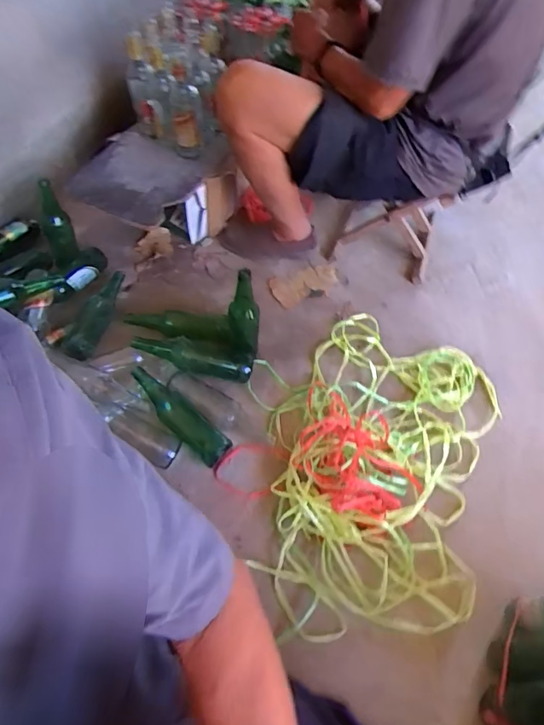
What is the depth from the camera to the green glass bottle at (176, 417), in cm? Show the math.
Edge pixels: (133, 371), (223, 457)
Physical size across the view ≈ 25.6 cm
Size in the image = sqrt((223 - 133)^2 + (457 - 371)^2) = 124 px
Focal length ≈ 490 px
Distance = focal length * physical size / size in the image = 490 * 25.6 / 124 = 101.2 cm
